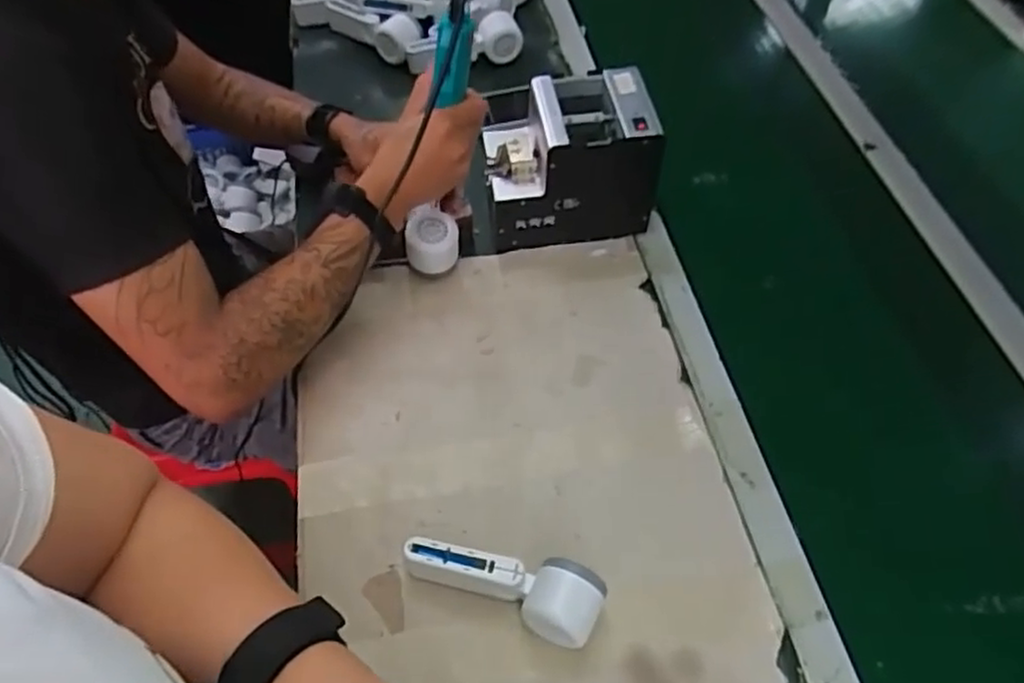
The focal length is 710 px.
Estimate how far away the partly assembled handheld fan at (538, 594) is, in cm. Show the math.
Edge pixels: (406, 540), (594, 631)
True span ≈ 17.8 cm
Span in the image = √((594 − 406)² + (631 − 540)²) = 209 px
Distance from the camera = focal length × true span ÷ span in the image = 710 × 17.8 ÷ 209 = 60.5 cm
